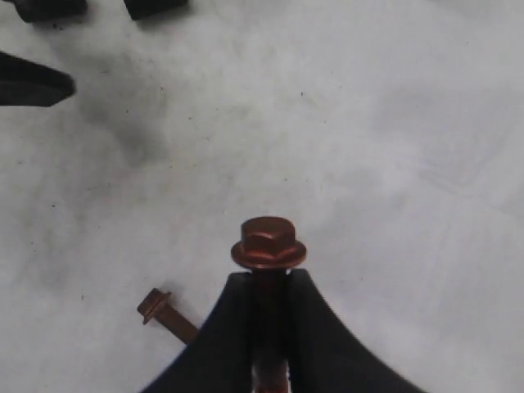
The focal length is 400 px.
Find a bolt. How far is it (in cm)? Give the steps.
Pixel: (155, 307)
Edge pixels: (142, 301), (194, 326)
Size in pixels = sqrt((194 - 142)**2 + (326 - 301)**2) = 58 px
True size ~ 3.1 cm
Depth = focal length * true size / size in pixels = 400 * 3.1 / 58 = 21.4 cm
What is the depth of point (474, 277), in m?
0.219
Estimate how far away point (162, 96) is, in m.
0.225
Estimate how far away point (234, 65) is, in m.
0.226
